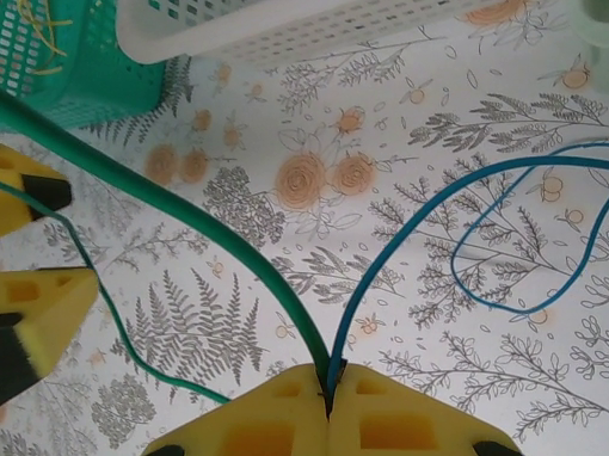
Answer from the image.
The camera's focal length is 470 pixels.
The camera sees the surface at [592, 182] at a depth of 23.4cm.
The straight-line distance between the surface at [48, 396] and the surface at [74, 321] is 31.7cm.
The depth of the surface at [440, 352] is 26.2cm.
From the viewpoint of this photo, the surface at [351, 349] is 29.0cm away.
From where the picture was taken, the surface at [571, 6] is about 17.4cm away.
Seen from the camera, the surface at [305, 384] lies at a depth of 8.3cm.
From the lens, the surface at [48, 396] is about 43.9cm away.
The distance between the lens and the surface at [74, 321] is 18.4cm.
